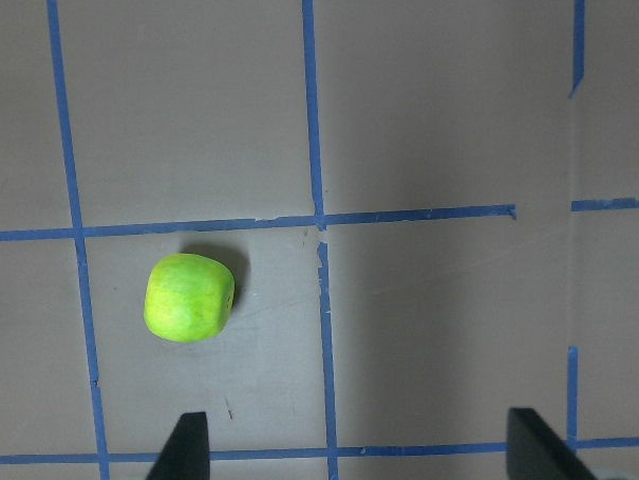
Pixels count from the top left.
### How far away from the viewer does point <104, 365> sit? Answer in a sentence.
The camera is 49.6cm from point <104, 365>.

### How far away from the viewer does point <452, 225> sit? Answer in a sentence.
The camera is 46.6cm from point <452, 225>.

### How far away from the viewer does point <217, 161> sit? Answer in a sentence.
The camera is 46.7cm from point <217, 161>.

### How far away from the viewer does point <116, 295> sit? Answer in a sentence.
The camera is 48.7cm from point <116, 295>.

